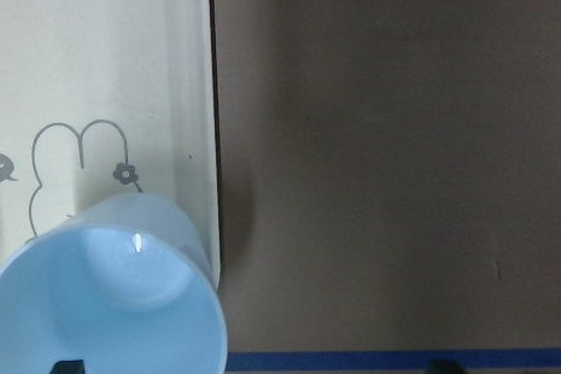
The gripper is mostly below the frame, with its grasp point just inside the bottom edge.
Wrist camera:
The lateral correction needed for the blue cup is to the left.
The axial distance from the jaws to the blue cup is 3.3 inches.
